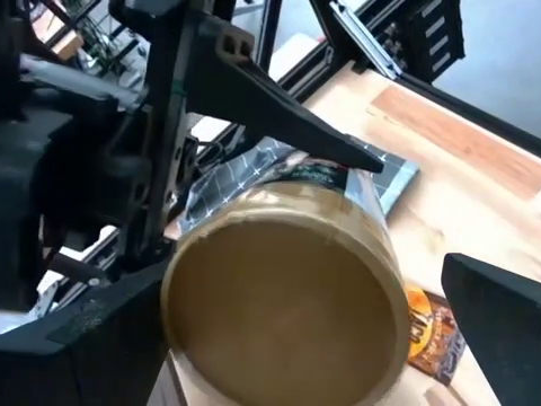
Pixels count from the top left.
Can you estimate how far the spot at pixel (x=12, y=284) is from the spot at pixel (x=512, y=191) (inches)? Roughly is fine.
Close to 18 in.
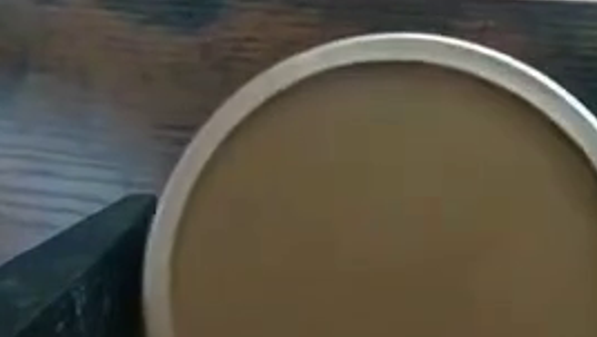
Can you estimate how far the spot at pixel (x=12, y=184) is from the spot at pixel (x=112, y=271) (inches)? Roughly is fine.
Close to 5 in.
